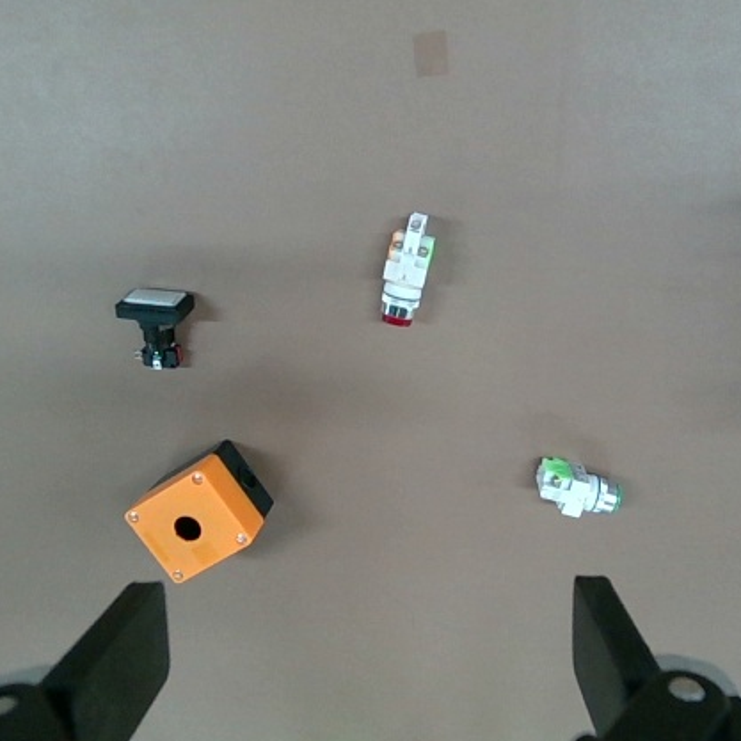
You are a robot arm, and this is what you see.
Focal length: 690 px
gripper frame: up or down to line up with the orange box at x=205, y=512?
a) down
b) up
a) down

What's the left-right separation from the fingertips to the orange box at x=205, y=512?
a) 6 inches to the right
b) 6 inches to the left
b) 6 inches to the left

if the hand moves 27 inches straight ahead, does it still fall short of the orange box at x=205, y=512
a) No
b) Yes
a) No

